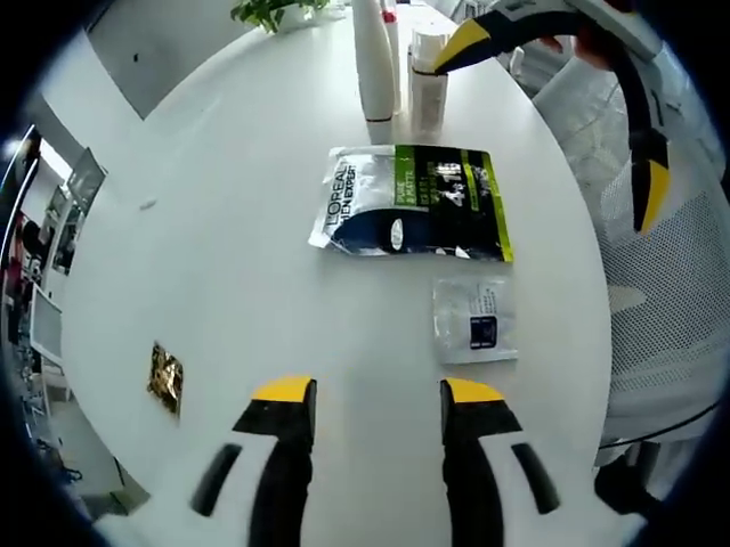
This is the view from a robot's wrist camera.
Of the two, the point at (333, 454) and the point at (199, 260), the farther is the point at (199, 260).
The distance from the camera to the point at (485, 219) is 17.9 centimeters.
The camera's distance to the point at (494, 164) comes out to 19.9 centimeters.
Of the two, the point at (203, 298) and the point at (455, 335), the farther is the point at (203, 298).
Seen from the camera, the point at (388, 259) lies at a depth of 17.8 centimeters.
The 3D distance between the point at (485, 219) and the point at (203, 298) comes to 25.8 centimeters.
